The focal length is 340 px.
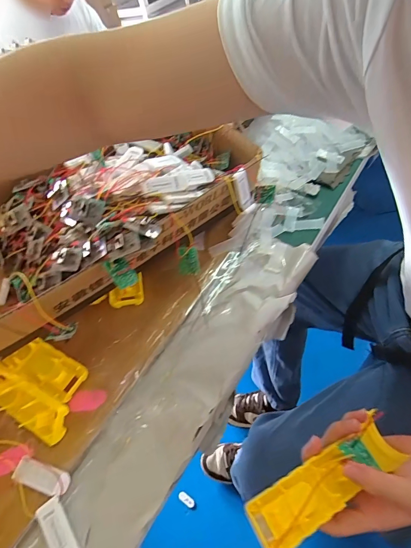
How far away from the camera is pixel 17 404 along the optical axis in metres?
0.37

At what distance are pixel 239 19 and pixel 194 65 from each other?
4.9cm

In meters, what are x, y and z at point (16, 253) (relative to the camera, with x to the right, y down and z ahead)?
(-0.221, -0.024, 0.394)

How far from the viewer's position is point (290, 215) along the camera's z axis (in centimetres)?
52.0

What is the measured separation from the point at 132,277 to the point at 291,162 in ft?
1.26

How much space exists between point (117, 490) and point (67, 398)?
0.351 ft

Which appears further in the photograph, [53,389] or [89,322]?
[89,322]

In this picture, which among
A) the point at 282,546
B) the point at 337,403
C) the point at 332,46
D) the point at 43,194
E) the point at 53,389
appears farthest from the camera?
the point at 337,403

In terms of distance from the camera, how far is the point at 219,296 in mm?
437

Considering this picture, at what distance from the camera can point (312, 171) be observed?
22.85 inches

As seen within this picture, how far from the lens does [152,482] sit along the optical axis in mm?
308

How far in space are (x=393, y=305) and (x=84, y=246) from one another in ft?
1.50

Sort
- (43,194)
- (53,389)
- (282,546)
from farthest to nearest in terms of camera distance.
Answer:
(43,194), (53,389), (282,546)

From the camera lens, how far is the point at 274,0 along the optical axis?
0.20 m

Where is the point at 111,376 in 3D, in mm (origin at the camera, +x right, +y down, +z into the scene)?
(-107, 117, 383)

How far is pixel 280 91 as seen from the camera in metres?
0.22

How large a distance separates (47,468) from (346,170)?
0.59 metres

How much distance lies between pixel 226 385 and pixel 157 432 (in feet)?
0.28

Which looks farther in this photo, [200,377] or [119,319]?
[119,319]

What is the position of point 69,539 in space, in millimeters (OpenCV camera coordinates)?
(-117, 229, 290)

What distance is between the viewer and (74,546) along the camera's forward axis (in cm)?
28.8

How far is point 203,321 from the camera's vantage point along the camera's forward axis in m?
0.42
